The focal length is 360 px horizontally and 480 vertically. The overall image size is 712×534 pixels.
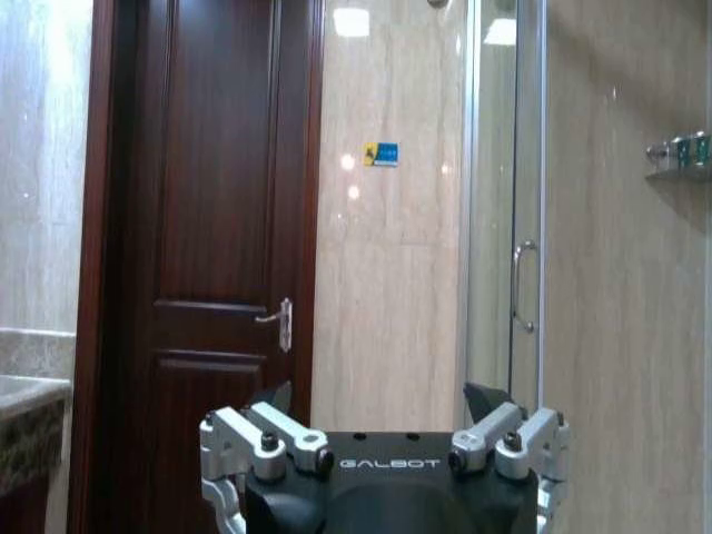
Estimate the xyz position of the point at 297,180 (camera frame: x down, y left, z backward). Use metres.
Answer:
(-0.261, 0.234, -1.376)

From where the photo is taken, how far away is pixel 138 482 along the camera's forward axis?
1313 millimetres

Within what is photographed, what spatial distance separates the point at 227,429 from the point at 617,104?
1.589 meters

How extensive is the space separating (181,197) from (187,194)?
0.023 metres

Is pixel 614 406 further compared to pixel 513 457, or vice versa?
pixel 614 406

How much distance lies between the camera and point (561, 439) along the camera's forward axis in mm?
159

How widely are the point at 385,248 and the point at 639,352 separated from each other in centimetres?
91.6

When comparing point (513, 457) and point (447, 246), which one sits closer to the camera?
point (513, 457)

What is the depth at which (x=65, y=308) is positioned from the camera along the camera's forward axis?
124.2cm

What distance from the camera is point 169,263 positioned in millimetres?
1352

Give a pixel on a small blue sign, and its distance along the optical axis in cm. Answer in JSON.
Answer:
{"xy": [381, 152], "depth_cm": 129.0}

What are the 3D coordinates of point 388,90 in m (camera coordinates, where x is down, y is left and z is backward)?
(-0.488, -0.106, -1.298)

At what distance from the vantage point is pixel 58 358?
3.987 feet

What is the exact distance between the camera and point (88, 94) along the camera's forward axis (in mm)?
1261

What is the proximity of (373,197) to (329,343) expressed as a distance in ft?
1.350

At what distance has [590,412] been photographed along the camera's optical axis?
123.2 centimetres

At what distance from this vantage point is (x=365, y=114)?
1294 mm
